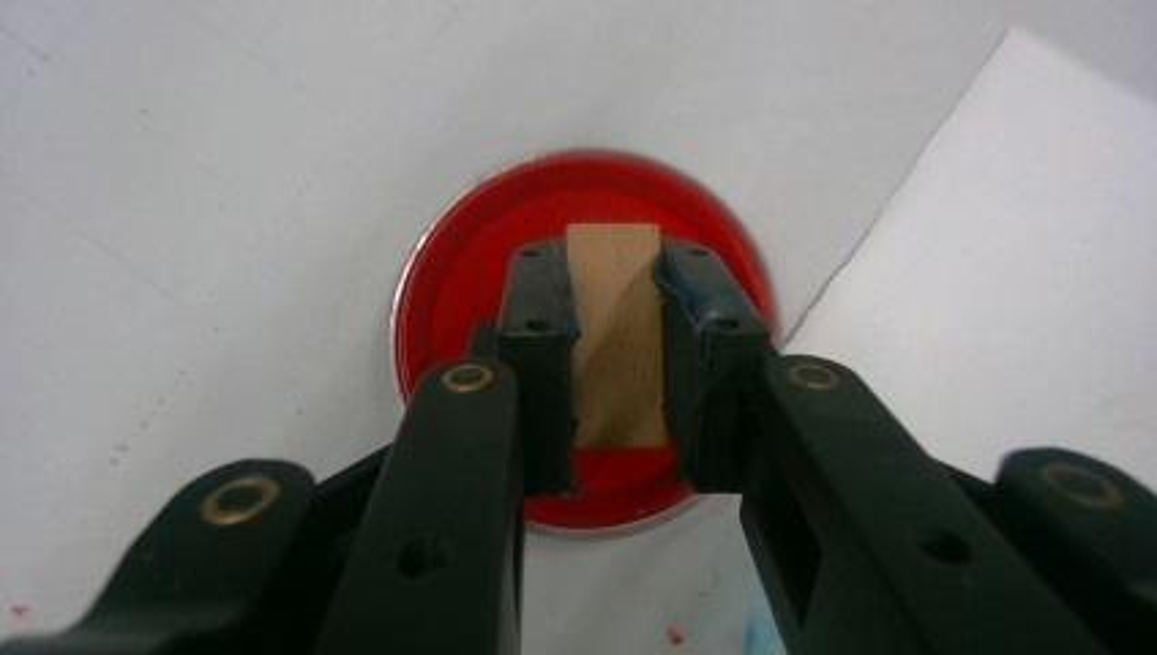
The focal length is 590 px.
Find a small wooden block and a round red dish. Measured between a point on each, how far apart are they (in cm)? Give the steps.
Small wooden block: at (612, 252), depth: about 10.0 cm
Round red dish: at (585, 184), depth: about 12.4 cm
Difference across the image: about 1.8 cm
Depth difference = 12.4 - 10.0 = 2.4 cm
Distance = sqrt(difference across the image^2 + depth difference^2) = sqrt(1.8^2 + 2.4^2) = 3.0 cm
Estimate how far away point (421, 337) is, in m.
0.120
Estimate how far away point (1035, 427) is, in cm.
12.4
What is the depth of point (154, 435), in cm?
13.3
